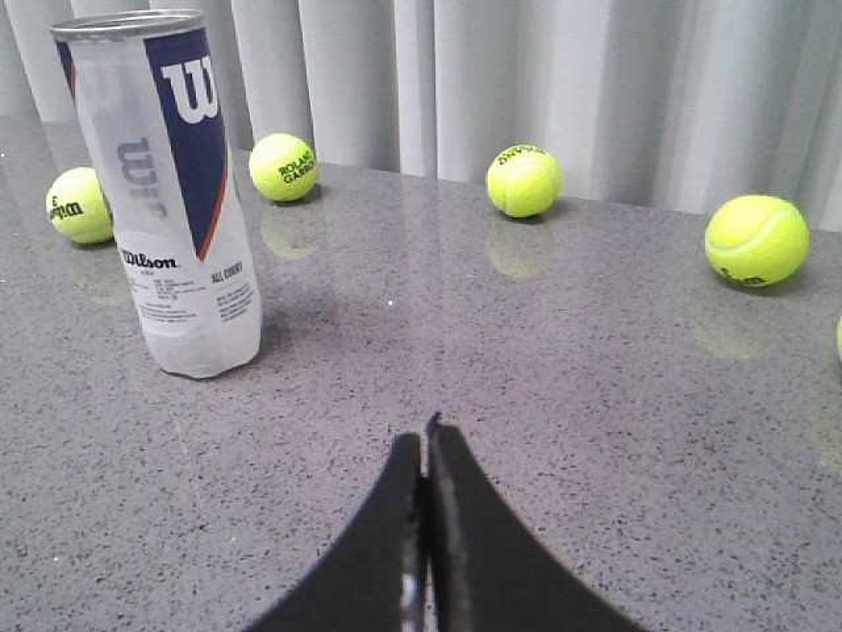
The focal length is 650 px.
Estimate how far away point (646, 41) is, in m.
0.580
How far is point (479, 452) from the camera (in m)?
0.349
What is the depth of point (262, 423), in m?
0.376
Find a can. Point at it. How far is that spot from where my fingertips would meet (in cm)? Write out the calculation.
Where the fingertips would meet: at (433, 478), depth ≈ 11.7 cm
Can: at (138, 69), depth ≈ 30.1 cm
Ahead = object depth − fingertip depth = 30.1 − 11.7 = 18.4 cm
Right of the fingertips ≈ -13.1 cm
Down from the fingertips ≈ -13.9 cm
Distance = √(ahead² + right² + down²) = √(18.4² + (-13.1)² + (-13.9)²) = 26.5 cm
